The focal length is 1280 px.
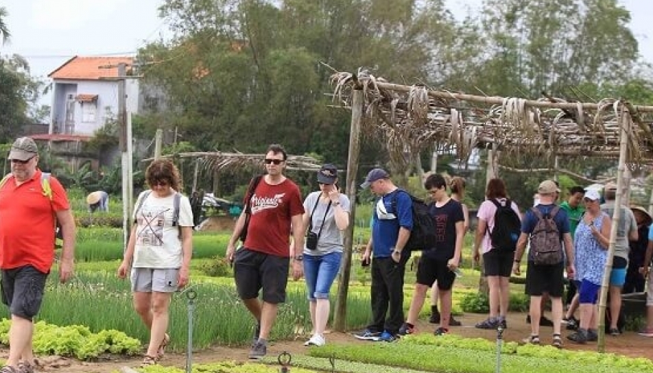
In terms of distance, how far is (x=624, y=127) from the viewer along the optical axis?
13.3 metres

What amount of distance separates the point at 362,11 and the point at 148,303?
129 feet

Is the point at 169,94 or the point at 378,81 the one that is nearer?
the point at 378,81

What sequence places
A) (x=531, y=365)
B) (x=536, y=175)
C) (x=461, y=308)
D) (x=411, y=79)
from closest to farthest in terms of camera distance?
(x=531, y=365) < (x=461, y=308) < (x=536, y=175) < (x=411, y=79)

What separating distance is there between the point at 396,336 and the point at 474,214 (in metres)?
25.8

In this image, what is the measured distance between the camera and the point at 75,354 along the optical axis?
427 inches

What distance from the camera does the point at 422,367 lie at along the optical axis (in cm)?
1111

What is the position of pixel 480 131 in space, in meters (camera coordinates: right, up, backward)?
(1.98, 0.70, -16.56)

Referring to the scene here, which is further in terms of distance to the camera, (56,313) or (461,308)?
(461,308)

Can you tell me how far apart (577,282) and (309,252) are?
3.91 meters

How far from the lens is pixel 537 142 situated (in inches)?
583

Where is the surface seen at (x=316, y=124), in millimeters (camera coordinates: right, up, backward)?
(-376, 2342, -48471)

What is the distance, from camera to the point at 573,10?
160ft

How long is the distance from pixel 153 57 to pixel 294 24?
589 centimetres

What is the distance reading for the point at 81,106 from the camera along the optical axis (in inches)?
2876

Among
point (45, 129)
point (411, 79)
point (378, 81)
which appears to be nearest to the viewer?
point (378, 81)

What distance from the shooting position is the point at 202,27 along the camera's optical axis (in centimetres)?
4999

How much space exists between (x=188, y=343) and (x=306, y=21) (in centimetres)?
4061

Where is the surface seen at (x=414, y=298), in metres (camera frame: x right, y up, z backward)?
(0.95, -1.21, -13.85)

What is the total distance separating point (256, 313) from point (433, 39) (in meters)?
38.9

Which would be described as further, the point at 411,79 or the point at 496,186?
the point at 411,79

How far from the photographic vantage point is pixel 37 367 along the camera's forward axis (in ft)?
33.3

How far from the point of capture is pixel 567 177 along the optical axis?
40.2m
